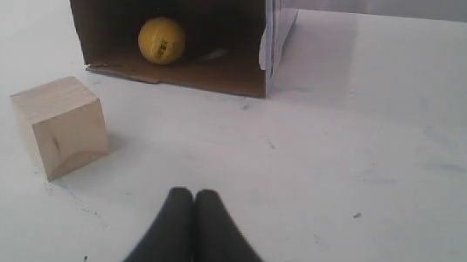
On which side, left or right, of the fingers is the yellow tennis ball?
left
side-to-side offset of the light wooden cube from fingertips
left 10.9 cm
How far in front of the tool tip does the yellow tennis ball sit along the gripper's pointing direction, ignoring sideways offset?
42.4 cm
